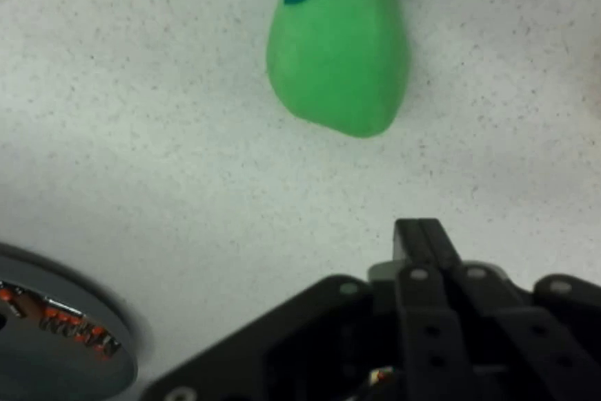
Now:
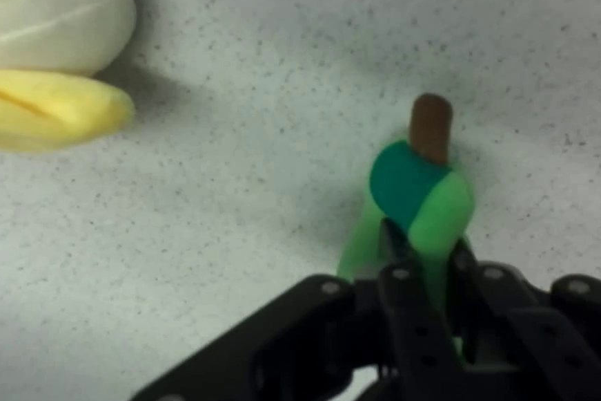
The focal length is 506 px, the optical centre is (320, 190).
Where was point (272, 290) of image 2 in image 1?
[247, 130]
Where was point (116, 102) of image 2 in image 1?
out of view
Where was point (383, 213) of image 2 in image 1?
moved
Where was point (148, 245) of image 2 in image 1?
[141, 81]
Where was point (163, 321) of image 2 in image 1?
[154, 158]
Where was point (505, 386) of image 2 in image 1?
on the gripper
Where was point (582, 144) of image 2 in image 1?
out of view
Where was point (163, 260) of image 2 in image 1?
[154, 97]
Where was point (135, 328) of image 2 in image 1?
[130, 163]
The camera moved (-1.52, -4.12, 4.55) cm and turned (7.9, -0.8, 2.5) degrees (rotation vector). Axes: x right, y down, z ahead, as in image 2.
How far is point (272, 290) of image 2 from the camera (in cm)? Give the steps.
Match in image 1: (247, 130)
Lens distortion: small
Corrected for the turn = (247, 130) rotated by (-7.9, 0.8, -2.5) degrees = (254, 203)
Disparity in y = 203 − 290 = -87 px
Pixels from centre = 203 − 190 = 13 px
Depth = (focal length × move down − pixels from centre × move ahead) ÷ disparity = (506 × (-4.12) − 13 × 4.55) ÷ (-87) = (-2084.72 − 59.15) ÷ (-87) = -2143.87 ÷ (-87) = 24.6 cm
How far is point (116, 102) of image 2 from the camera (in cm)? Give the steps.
Match in image 1: out of view, so can't triangulate
Depth by eye ≈ 14.4 cm
